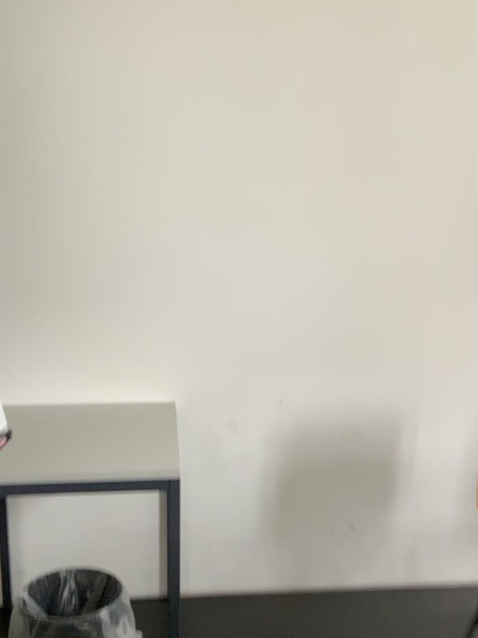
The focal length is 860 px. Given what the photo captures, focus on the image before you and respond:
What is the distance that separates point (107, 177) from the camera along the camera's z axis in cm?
271

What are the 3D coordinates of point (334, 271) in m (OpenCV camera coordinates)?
(0.32, -0.16, 2.84)

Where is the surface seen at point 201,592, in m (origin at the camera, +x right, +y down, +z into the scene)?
(-0.14, 0.97, 3.03)

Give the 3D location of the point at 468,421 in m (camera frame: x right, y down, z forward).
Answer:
(0.80, 0.36, 3.00)

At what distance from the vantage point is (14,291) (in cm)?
276

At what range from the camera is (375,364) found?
292 cm

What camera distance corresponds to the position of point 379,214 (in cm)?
281

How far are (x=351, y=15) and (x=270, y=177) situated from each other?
546 millimetres

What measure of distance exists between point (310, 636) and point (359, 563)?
0.39 metres

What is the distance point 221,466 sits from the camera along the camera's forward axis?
295cm

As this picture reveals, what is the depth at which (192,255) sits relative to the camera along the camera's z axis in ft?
9.14

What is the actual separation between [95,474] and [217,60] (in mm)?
1300

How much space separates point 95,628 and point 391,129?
1.76 metres

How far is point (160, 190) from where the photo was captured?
2.73m

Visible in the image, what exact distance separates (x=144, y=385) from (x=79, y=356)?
23 cm

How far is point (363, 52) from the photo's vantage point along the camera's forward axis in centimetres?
270

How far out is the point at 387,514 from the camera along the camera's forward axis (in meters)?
3.05

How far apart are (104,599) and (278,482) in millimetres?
780
